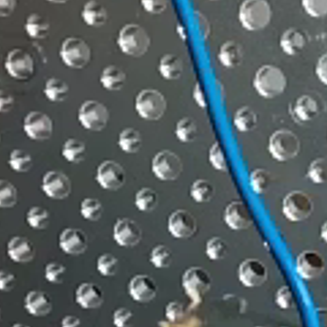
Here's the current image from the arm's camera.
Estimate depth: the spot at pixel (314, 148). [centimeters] 25.2 centimeters
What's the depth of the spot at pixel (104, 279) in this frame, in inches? 11.4 inches
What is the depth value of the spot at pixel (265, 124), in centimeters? 25.6 centimeters
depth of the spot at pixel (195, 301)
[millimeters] 278 millimeters
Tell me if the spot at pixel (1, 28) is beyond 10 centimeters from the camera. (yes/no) yes
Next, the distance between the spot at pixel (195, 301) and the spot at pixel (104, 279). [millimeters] 33 millimeters
